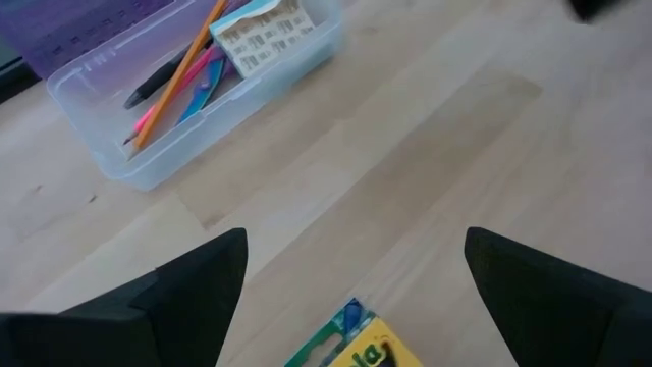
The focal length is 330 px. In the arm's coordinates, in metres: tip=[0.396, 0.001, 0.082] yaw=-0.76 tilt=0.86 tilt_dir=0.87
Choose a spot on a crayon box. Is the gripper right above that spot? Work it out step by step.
Crayon box: pixel (356, 346)
Where the gripper would land: (357, 297)
Error right in the picture ≈ -0.002 m
Error up in the picture ≈ -0.027 m
Picture right, in the arm's axes = (cos(yaw), sin(yaw)) = (cos(-0.76), sin(-0.76)) = (0.725, -0.689)
Picture up, in the arm's axes = (-sin(yaw), cos(yaw)) = (0.689, 0.725)
Move = error right * picture right + error up * picture up = -0.002 * (0.725, -0.689) + (-0.027) * (0.689, 0.725) = (-0.020, -0.018) m
Goal = tip + move = (0.396, 0.001) + (-0.020, -0.018) = (0.376, -0.017) m
Distance to move = sqrt((-0.020)^2 + (-0.018)^2) = 0.027 m
Lined up (within 0.02 m)? 0.027 >= 0.02, so no
